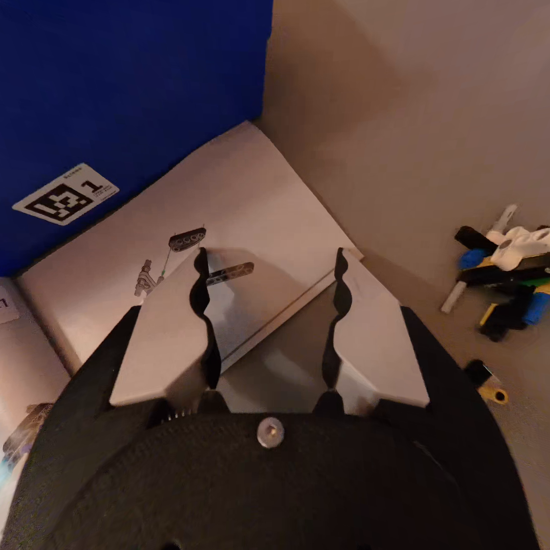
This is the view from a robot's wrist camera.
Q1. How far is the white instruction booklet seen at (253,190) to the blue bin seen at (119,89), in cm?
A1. 8.2 centimeters

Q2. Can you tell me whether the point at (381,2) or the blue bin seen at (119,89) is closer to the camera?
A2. the blue bin seen at (119,89)

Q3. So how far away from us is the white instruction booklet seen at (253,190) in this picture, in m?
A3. 0.158 meters

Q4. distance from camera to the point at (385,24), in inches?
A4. 7.1 inches

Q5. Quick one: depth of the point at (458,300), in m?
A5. 0.150 meters

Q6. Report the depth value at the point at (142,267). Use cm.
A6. 15.0 centimeters

